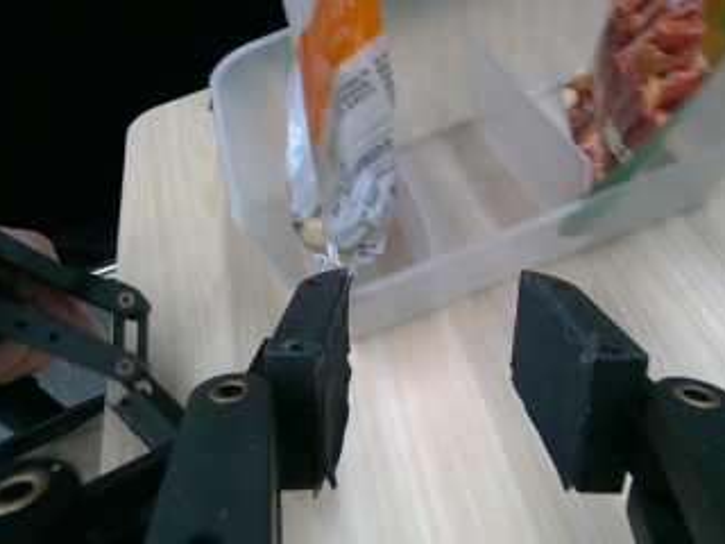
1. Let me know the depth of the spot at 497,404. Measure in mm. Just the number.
217
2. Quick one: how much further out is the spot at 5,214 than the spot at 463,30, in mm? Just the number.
756
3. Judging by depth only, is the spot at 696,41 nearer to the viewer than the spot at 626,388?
no
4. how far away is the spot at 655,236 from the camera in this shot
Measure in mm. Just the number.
244
